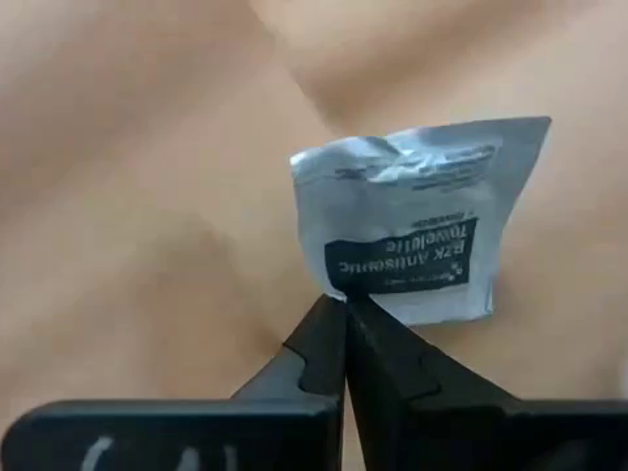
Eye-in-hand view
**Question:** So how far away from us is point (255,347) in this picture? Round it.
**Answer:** 11 centimeters

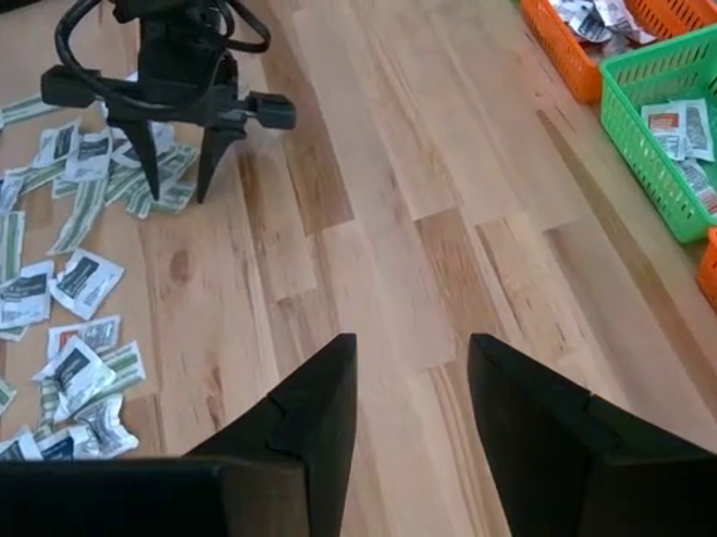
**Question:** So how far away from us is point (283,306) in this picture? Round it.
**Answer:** 38 centimeters

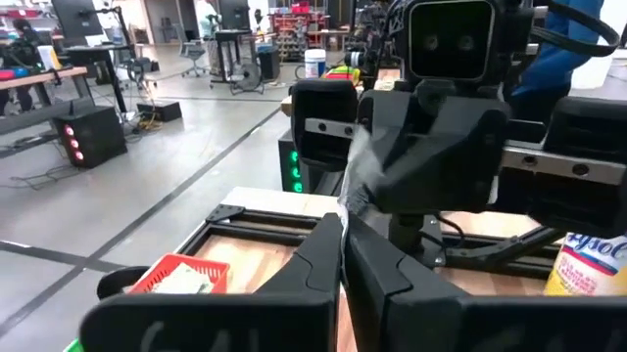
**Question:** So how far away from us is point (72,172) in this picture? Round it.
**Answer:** 286 centimeters

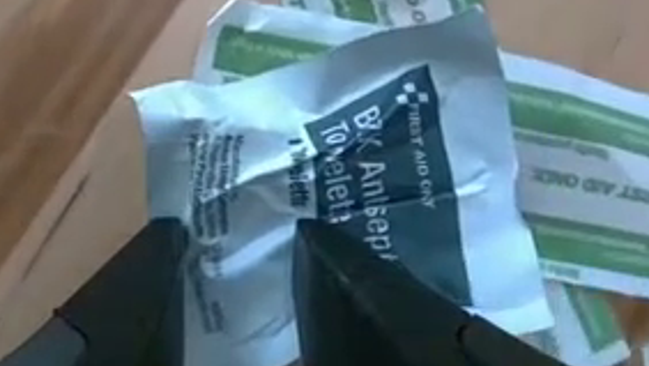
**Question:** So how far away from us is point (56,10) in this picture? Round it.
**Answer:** 10 centimeters

